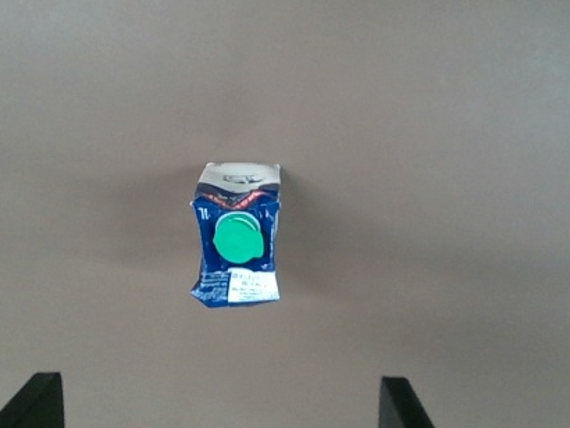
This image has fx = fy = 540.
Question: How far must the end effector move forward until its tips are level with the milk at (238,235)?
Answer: Approximately 20.1 cm

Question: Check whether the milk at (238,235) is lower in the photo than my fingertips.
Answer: No

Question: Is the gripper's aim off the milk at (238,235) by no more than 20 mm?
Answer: Yes

